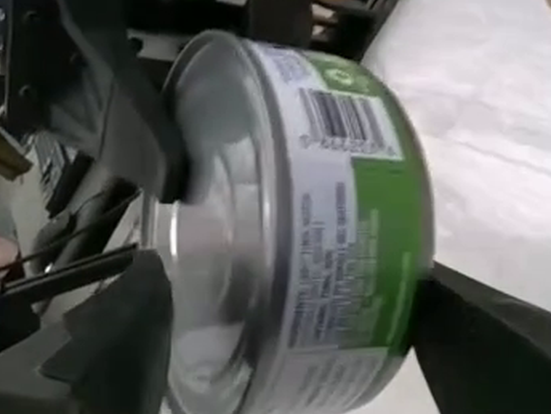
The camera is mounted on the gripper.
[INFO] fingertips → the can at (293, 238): 2.7 cm
